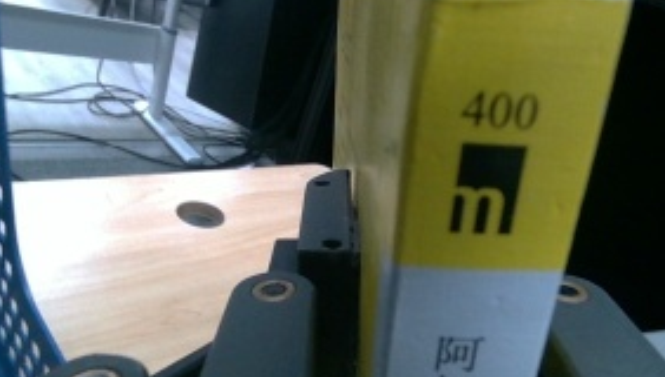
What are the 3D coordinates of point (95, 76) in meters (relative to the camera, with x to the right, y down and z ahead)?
(-1.067, -0.502, 2.399)

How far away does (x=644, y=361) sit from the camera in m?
0.060

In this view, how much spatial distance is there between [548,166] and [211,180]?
0.579m

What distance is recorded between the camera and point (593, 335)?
0.215ft

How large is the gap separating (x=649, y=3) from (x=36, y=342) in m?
1.209

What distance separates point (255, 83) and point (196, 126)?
41.1 cm

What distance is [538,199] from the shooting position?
0.170 ft

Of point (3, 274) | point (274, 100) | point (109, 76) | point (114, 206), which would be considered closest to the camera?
point (3, 274)

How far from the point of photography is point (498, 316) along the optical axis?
0.057 meters

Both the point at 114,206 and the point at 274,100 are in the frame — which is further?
the point at 274,100

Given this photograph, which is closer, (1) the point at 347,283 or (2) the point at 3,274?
(1) the point at 347,283

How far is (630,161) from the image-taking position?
1099mm

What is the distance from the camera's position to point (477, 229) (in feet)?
0.175

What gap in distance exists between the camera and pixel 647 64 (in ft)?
3.448

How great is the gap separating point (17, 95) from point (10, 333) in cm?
204.2

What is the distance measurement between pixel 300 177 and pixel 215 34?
5.156 ft

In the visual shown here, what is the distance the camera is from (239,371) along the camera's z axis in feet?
0.196

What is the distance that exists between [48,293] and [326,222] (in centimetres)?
35.7

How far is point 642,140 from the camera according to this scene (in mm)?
1076

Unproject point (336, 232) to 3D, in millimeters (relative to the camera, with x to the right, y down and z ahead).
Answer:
(1, 8, 90)

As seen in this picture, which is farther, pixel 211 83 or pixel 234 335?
pixel 211 83

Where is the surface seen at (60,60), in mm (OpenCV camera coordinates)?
(-1242, -584, 2439)

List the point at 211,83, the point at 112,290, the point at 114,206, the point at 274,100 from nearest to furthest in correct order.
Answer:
the point at 112,290 → the point at 114,206 → the point at 274,100 → the point at 211,83
